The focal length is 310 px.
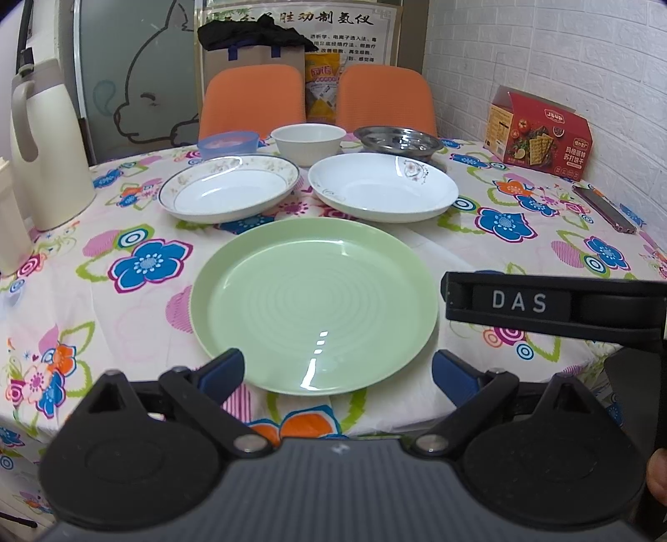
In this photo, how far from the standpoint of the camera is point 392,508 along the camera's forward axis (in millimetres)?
42

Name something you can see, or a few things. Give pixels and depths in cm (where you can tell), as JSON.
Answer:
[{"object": "patterned plate", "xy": [229, 188], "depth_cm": 37.7}, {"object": "desk", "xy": [521, 246], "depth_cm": 31.7}, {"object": "blue bowl", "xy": [228, 144]}, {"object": "white plate", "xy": [384, 186], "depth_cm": 40.8}]

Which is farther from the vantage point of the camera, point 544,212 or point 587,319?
point 544,212

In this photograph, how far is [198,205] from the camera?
34.2 centimetres

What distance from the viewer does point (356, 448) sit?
0.190 feet

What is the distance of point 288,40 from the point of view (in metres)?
0.97

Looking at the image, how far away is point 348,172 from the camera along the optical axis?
1.312 feet

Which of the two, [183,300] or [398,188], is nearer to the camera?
[183,300]

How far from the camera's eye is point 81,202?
1.123 feet

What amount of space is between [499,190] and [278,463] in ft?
1.62

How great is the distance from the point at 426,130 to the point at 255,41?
77.7 cm

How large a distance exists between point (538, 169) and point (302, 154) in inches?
19.84

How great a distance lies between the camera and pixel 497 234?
0.33m

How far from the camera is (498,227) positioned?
0.35m

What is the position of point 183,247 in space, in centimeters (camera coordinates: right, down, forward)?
(-16.2, -3.0, 28.3)

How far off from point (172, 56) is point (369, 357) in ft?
5.38

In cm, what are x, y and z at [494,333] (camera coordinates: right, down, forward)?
(11.6, 4.4, 22.0)

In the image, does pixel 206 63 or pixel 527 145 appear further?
pixel 206 63
